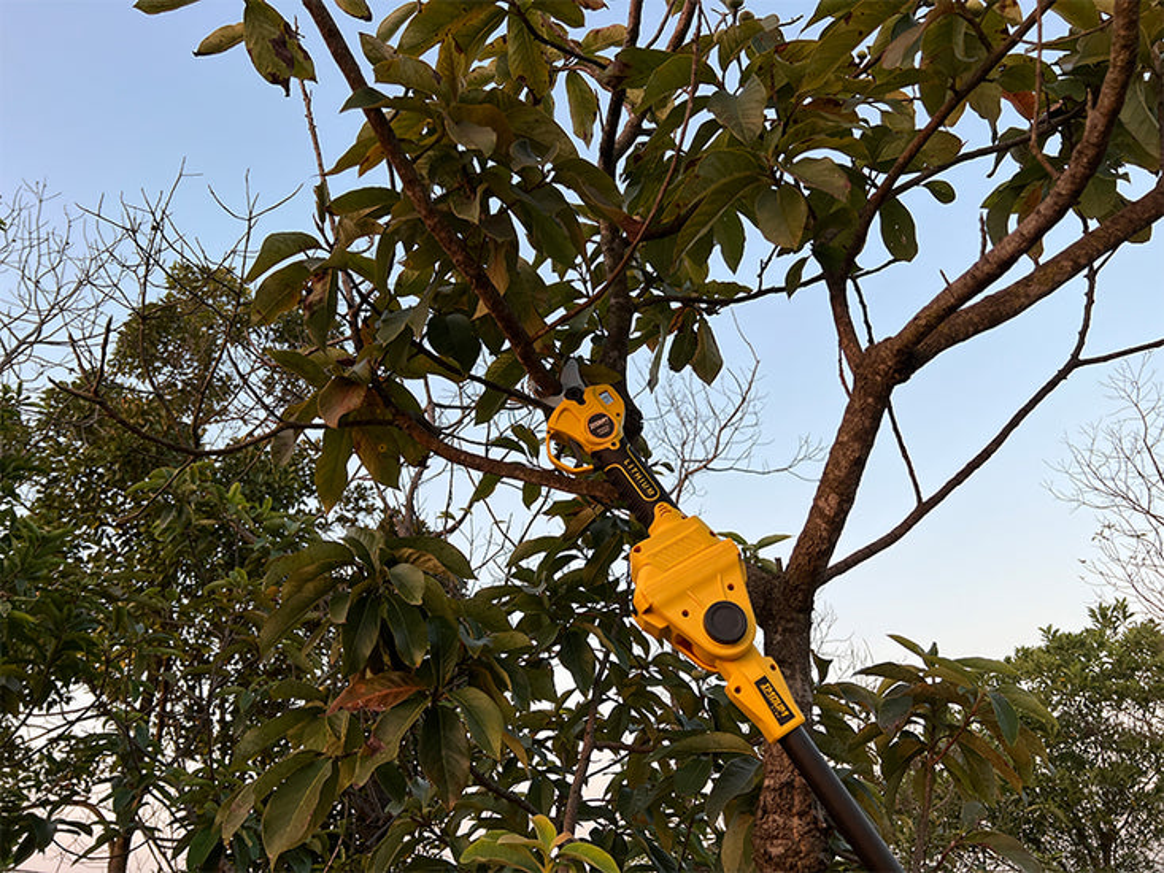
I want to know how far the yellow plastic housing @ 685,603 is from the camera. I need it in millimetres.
1539 millimetres or so.

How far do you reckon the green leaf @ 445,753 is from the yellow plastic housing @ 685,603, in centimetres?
37.4 centimetres

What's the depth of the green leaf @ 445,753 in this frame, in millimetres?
Roughly 1609 millimetres from the viewpoint.

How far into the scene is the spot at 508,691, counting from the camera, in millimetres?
The spot at 508,691 sits about 1697 millimetres away.

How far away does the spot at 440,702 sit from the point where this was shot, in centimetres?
Estimated at 165.3 centimetres.

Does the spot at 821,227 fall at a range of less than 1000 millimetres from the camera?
no

